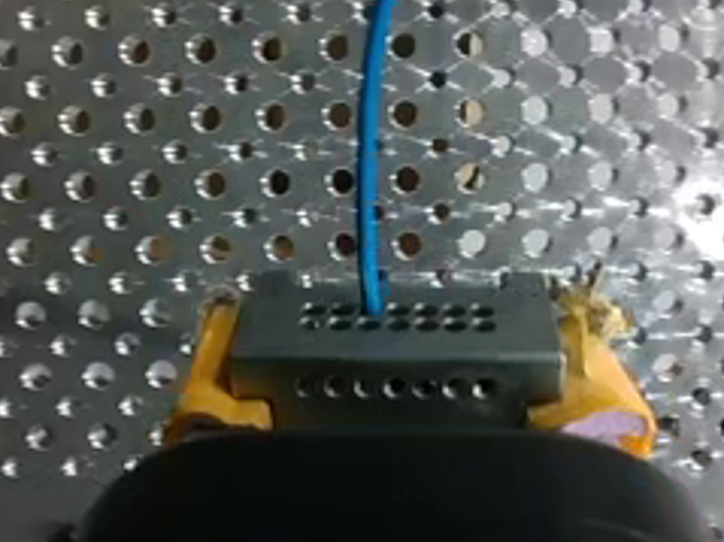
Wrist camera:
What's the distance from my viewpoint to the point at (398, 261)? The point at (398, 261) sits about 28.3 cm away.
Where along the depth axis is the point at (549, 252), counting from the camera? Its depth is about 27.9 cm.
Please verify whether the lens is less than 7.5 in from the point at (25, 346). no
